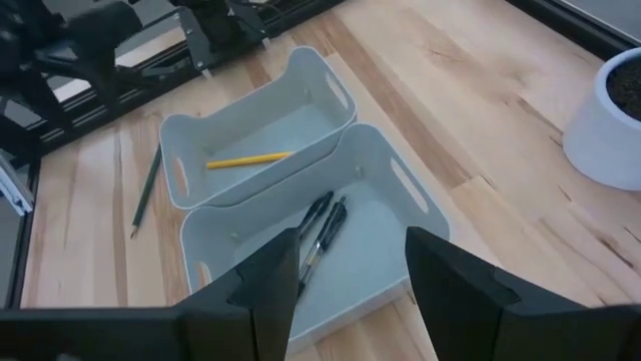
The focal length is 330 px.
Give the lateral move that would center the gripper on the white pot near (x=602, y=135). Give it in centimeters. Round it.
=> Right by 22 cm.
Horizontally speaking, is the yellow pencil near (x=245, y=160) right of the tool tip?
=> No.
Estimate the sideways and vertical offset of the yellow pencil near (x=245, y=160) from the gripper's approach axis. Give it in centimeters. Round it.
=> Left by 10 cm, down by 6 cm.
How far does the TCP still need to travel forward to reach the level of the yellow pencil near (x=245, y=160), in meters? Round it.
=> Around 0.29 m.
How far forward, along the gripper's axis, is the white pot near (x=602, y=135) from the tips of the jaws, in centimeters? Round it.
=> Around 16 cm.
